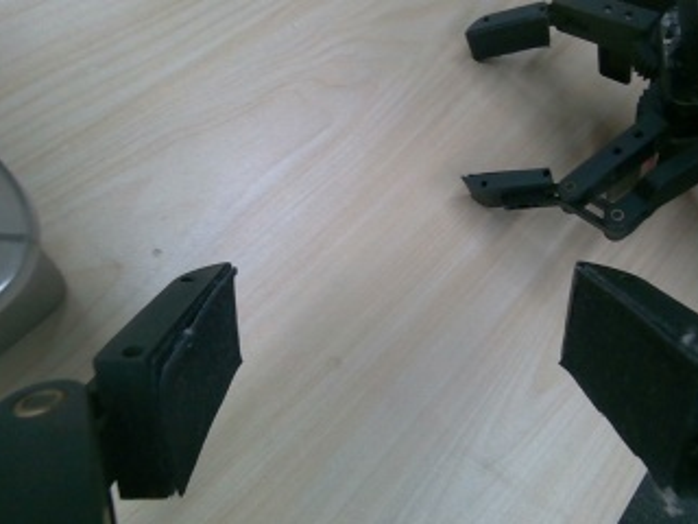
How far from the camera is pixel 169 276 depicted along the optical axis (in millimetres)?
190

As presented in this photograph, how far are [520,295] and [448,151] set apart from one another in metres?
0.081

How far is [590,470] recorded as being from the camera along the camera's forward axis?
0.226 m

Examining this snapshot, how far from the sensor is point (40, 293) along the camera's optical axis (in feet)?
0.499

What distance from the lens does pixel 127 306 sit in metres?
0.183

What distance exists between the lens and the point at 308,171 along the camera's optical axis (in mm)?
217

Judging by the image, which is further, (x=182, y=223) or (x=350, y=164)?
(x=350, y=164)

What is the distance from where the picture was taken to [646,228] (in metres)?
0.270

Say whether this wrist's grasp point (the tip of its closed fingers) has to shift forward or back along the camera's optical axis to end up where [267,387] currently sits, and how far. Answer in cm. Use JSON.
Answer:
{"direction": "forward", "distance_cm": 7.8}

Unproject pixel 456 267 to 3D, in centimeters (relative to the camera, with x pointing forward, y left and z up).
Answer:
(22.9, -5.2, -0.3)

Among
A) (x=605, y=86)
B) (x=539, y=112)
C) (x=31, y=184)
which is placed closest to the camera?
(x=31, y=184)

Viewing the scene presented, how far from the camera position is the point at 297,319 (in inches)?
7.92

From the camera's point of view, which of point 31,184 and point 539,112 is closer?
point 31,184

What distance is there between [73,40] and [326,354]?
0.558 feet

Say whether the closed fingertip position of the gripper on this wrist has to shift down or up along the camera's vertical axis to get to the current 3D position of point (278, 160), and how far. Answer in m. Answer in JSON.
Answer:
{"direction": "up", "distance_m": 0.053}

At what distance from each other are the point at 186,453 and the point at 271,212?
0.473ft

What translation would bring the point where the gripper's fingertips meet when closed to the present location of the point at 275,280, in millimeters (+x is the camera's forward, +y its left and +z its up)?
(88, 42, 0)

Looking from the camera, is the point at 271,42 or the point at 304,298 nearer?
the point at 304,298

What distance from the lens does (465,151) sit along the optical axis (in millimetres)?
245

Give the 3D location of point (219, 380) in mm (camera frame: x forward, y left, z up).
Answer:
(88, 24, -22)

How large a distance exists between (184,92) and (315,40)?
0.230ft

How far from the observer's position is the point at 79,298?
0.179 m

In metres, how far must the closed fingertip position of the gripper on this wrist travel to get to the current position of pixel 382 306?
0.101

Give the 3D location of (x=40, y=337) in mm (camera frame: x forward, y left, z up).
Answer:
(173, 112, -27)

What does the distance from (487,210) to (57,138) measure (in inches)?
7.69

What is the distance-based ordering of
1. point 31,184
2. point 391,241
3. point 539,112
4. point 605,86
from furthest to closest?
point 605,86 > point 539,112 > point 391,241 > point 31,184
